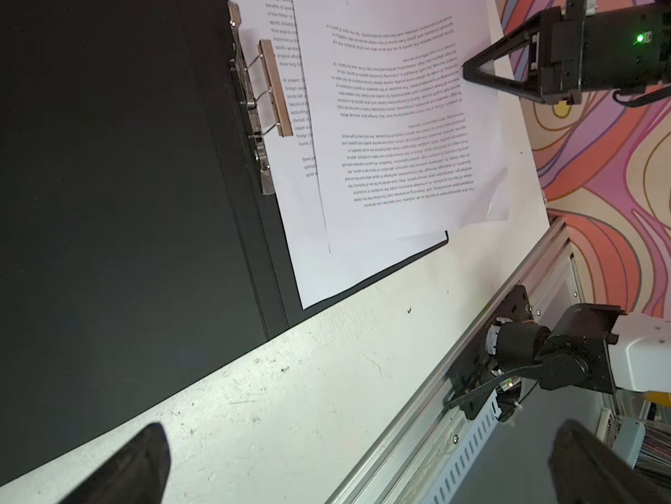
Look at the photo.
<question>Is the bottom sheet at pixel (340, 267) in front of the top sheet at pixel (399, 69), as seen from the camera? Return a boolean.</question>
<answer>True</answer>
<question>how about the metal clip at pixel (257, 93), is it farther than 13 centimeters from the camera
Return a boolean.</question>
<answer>True</answer>
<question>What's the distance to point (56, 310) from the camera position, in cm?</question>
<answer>23.1 centimeters.</answer>
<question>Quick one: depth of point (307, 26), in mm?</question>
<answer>339 millimeters.</answer>
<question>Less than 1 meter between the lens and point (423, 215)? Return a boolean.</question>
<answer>True</answer>
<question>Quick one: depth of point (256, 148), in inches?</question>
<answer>11.9 inches.</answer>
